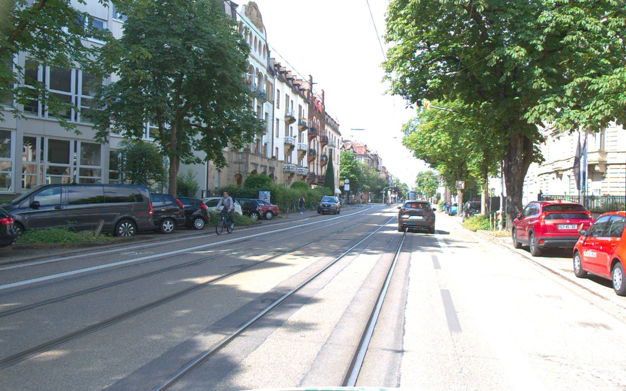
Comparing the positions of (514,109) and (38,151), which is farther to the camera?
(38,151)

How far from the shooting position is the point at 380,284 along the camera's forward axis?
941 cm

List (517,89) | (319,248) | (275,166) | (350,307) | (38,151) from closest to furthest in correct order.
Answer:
1. (350,307)
2. (319,248)
3. (517,89)
4. (38,151)
5. (275,166)

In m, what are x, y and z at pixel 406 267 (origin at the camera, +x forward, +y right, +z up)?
(11.75, 1.96, -1.61)

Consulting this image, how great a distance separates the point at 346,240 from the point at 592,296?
1087cm

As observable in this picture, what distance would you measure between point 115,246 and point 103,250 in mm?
975

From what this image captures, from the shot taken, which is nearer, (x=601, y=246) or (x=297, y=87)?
(x=601, y=246)

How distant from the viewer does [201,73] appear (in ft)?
76.3

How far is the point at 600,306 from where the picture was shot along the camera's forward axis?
322 inches

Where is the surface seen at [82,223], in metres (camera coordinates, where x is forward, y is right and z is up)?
(17.37, -7.76, -0.99)

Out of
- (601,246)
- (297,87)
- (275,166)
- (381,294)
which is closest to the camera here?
(381,294)

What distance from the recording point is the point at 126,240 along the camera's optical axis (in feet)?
55.2

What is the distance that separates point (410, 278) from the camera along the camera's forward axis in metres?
10.2

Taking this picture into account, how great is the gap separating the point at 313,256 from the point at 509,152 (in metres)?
14.2

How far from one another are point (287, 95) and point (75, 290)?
64.6 meters

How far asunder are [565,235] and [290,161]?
60.8m

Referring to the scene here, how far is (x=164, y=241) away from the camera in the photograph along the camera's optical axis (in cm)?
1804

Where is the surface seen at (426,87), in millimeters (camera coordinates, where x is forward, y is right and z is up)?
(27785, 5725, 5292)

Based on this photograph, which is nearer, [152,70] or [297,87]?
[152,70]

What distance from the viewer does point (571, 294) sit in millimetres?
9144

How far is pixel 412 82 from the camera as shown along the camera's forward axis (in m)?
29.1

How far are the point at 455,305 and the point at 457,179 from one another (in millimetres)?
48768

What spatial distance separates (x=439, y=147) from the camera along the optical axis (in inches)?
2243
